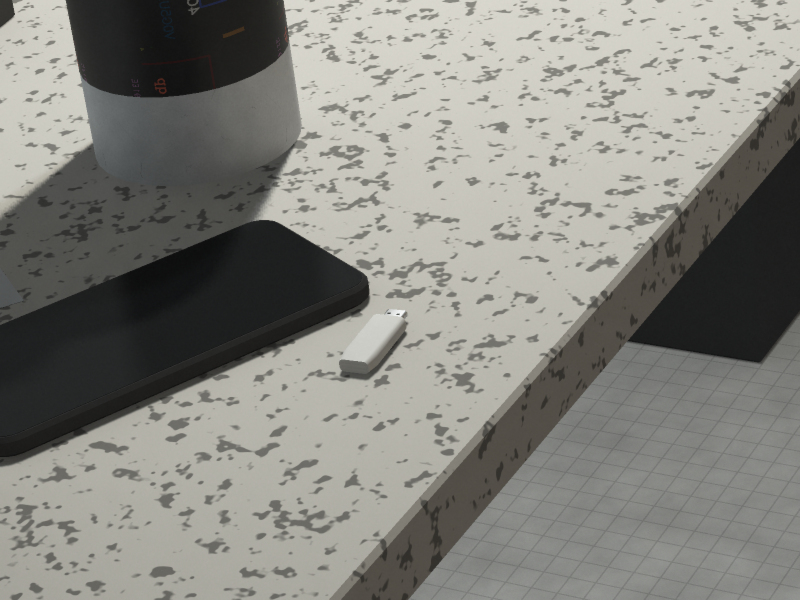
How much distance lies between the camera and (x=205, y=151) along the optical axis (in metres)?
1.097

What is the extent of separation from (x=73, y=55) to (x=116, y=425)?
0.335m

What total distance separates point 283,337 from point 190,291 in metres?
0.047

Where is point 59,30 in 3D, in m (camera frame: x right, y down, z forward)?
(-0.159, -0.126, 1.263)

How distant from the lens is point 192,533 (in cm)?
87.7

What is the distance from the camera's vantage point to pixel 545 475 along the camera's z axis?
7.362 feet

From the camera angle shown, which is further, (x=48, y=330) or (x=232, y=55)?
(x=232, y=55)

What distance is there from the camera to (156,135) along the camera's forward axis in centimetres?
109.4

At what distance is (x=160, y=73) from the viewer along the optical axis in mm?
1079

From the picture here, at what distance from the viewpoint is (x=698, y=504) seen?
2180 millimetres

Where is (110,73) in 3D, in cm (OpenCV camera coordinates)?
(-11.7, -9.1, 108.8)

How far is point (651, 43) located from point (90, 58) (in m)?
0.248

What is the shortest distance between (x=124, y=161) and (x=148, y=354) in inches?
6.38

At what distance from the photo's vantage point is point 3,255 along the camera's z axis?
106.7 cm

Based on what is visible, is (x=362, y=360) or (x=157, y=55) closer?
(x=362, y=360)

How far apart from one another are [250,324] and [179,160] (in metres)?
0.141

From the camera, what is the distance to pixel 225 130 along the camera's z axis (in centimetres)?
109.5

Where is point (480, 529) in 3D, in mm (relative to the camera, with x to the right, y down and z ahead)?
(65, 186, 2185)

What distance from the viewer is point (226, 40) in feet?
3.540

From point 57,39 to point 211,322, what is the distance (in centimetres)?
31.4

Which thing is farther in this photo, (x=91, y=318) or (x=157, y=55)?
(x=157, y=55)
